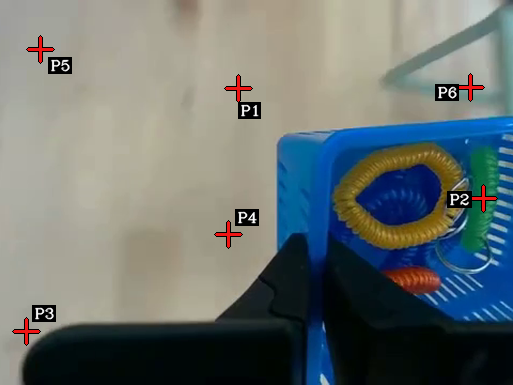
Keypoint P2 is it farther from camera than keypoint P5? no
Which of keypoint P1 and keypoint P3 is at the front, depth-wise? keypoint P3
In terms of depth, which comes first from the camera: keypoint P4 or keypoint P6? keypoint P4
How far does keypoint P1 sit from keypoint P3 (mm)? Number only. 269
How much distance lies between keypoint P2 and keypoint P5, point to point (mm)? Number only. 335
